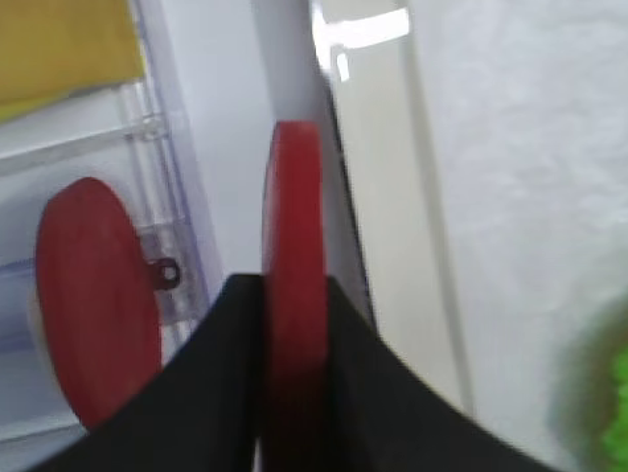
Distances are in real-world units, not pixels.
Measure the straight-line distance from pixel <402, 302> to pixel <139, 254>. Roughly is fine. 101 mm
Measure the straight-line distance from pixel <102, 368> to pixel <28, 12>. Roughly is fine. 104 mm
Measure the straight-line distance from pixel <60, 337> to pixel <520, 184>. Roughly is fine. 165 mm
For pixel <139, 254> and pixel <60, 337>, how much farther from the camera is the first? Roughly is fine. 69 mm
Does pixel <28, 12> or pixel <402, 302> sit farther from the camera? pixel <402, 302>
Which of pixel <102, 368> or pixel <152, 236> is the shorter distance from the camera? pixel <102, 368>
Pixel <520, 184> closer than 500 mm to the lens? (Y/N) Y
